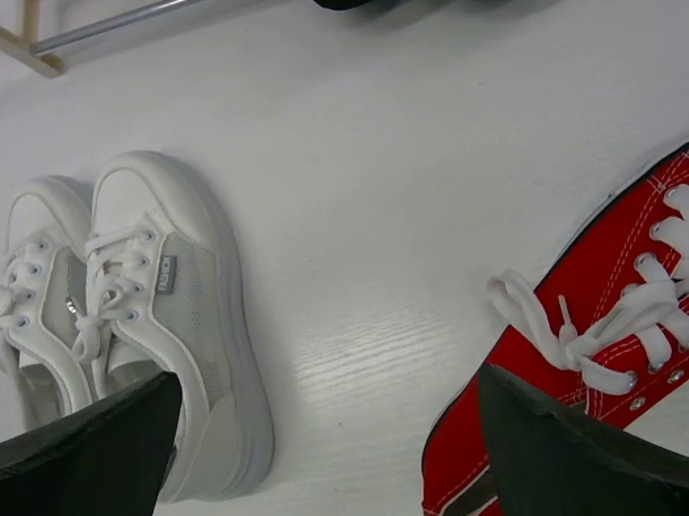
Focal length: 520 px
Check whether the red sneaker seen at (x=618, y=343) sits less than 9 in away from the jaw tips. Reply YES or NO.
YES
